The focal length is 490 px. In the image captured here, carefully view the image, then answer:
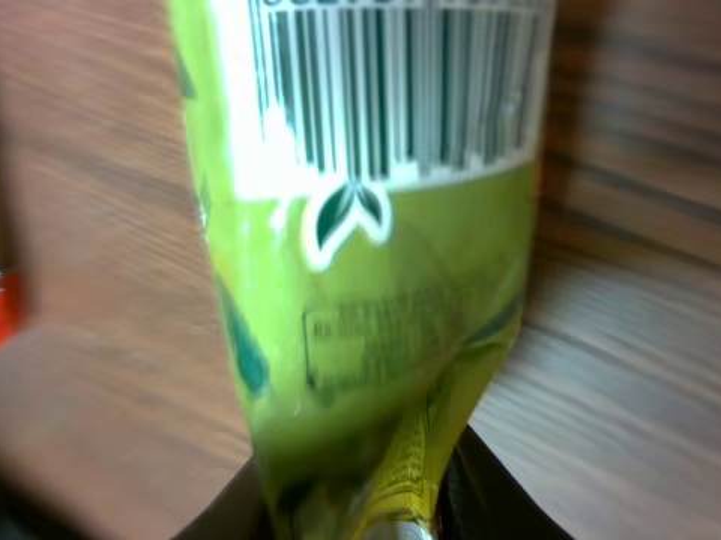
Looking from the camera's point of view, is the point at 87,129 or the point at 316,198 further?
the point at 87,129

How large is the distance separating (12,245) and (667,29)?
0.762 feet

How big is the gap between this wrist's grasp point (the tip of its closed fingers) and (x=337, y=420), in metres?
0.030

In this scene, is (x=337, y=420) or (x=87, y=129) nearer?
(x=337, y=420)

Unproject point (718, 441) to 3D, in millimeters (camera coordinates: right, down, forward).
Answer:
(83, 40, 109)

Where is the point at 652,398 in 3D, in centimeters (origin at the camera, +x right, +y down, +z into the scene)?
(6.8, 3.0, 11.2)

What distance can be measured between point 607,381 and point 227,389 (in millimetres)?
129

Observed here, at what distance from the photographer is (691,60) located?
3.20 inches

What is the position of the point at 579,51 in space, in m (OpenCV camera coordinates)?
(0.040, -0.040, 0.088)

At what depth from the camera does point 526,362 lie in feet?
0.400

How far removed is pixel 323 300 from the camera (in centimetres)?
6.8

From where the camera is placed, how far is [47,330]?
222mm

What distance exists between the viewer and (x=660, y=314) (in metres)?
0.102

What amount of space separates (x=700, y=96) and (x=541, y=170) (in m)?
0.029

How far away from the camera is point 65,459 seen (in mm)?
281

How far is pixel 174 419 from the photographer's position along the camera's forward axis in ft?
0.681

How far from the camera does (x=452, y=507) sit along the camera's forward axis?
0.074m

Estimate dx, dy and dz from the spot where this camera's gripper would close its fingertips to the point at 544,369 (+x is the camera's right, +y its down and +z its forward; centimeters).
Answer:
(4.4, -0.9, 2.6)

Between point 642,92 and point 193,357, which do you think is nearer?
point 642,92

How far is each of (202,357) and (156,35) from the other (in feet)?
0.352

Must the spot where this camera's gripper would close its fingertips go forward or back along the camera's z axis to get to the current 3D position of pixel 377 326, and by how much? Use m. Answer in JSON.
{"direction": "back", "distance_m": 0.026}

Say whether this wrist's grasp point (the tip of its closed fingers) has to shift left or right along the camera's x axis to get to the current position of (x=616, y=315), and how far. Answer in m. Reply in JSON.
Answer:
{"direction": "right", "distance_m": 0.055}

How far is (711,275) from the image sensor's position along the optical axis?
9.5 cm

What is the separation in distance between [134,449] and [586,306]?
21.9 centimetres

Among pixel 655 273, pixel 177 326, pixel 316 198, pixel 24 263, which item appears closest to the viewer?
pixel 316 198

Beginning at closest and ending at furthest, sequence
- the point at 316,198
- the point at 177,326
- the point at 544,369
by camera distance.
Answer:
1. the point at 316,198
2. the point at 544,369
3. the point at 177,326
